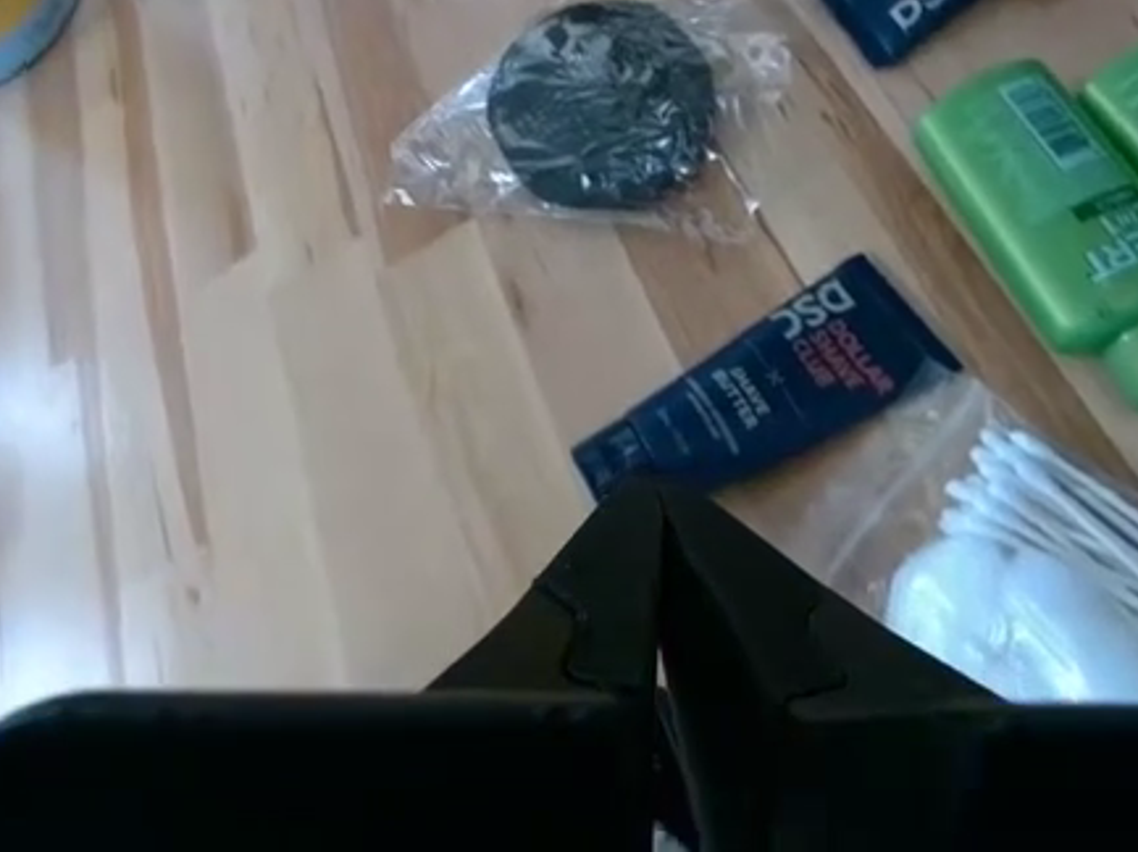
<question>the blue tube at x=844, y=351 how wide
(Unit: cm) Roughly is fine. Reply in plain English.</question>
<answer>The true width of the blue tube at x=844, y=351 is 3 cm.</answer>
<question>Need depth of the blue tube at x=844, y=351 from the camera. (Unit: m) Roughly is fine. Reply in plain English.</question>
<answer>From where the picture was taken, the blue tube at x=844, y=351 is about 0.23 m away.</answer>
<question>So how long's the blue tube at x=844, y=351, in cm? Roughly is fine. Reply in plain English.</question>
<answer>End to end, the blue tube at x=844, y=351 spans about 10 cm.</answer>
